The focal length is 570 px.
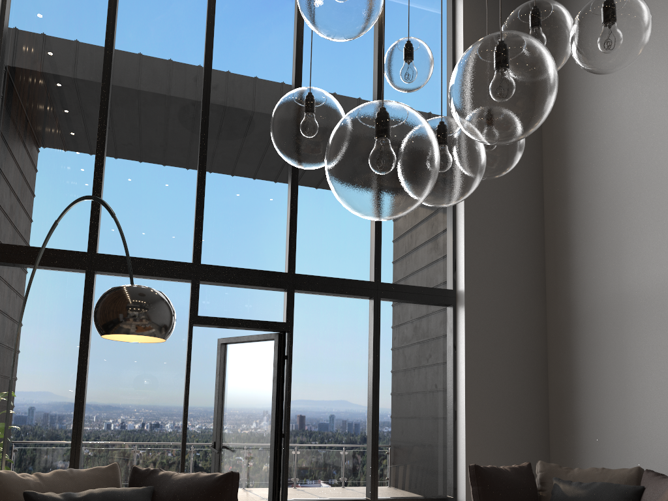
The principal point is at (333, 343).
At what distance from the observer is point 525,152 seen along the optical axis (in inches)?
238

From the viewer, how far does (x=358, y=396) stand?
5449mm

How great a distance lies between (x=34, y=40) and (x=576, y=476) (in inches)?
228

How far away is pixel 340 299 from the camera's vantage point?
5510 mm

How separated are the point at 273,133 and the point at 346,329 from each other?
12.5 ft

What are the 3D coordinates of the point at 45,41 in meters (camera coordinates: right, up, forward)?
(-2.50, 2.62, 4.96)

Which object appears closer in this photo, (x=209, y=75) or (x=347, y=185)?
(x=347, y=185)

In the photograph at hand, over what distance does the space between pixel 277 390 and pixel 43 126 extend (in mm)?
3024

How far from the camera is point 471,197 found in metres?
5.78

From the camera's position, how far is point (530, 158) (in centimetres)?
607

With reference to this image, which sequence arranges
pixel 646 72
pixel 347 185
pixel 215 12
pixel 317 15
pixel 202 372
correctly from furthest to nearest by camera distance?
pixel 202 372 → pixel 215 12 → pixel 646 72 → pixel 317 15 → pixel 347 185

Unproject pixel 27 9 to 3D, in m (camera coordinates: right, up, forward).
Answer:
(-2.66, 2.89, 4.94)

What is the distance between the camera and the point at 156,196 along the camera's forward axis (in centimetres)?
509

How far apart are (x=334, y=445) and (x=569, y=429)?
7.41 feet

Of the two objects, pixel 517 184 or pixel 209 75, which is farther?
pixel 517 184

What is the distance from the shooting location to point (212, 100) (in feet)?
17.6

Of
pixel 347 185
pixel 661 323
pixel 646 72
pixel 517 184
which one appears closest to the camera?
pixel 347 185

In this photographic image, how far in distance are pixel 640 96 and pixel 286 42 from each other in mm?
3303

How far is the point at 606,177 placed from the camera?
17.1 feet

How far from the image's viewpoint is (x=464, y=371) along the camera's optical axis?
5539 mm

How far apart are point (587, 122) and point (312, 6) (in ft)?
16.1

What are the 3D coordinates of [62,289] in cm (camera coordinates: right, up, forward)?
(-226, 45, 476)

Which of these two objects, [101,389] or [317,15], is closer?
[317,15]
